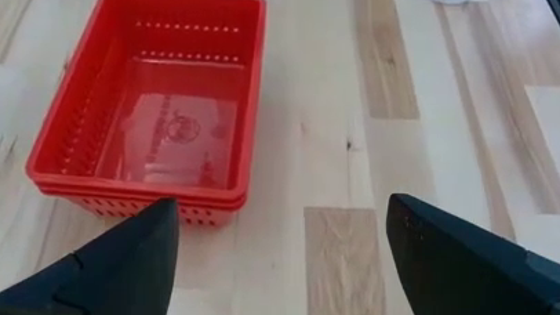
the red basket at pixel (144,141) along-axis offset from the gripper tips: 20.1 centimetres.
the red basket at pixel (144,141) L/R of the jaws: Left.
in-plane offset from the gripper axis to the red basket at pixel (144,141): 8.0 centimetres left, 5.5 centimetres down.
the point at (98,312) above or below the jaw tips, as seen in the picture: Below.
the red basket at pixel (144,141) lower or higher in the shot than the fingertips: Higher.
